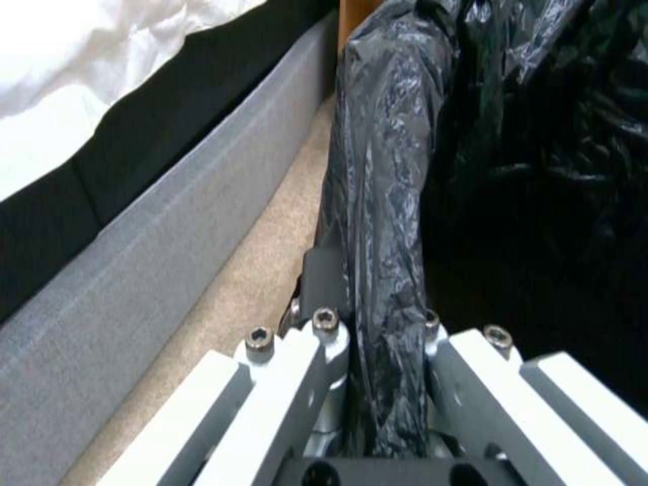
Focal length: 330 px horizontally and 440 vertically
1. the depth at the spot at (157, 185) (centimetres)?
47.8 cm
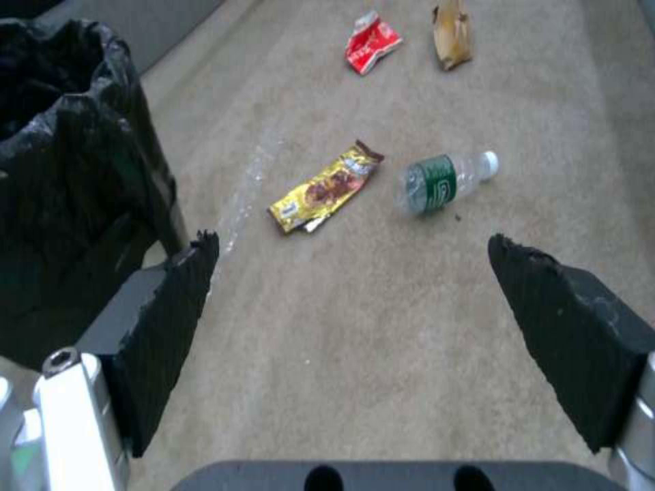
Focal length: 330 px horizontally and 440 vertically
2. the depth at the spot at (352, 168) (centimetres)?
59.8 cm
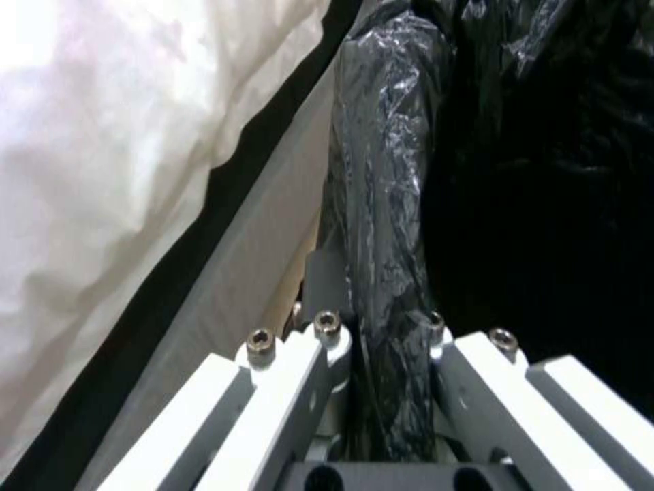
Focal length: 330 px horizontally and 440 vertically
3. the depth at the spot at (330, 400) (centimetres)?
9.5 cm
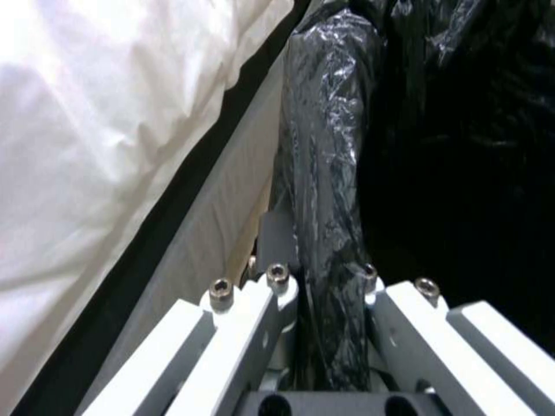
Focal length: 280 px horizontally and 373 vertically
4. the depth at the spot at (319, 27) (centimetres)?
11.7 cm
